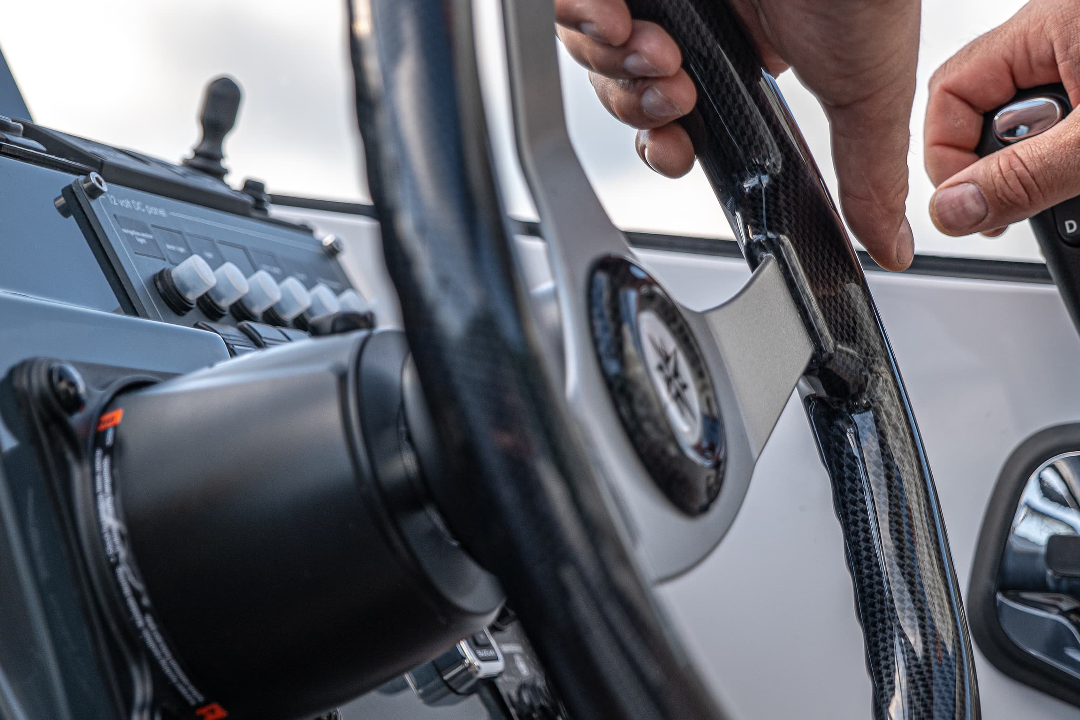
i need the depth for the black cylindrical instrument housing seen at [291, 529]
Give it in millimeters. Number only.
496
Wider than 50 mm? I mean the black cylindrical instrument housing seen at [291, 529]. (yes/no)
Yes.
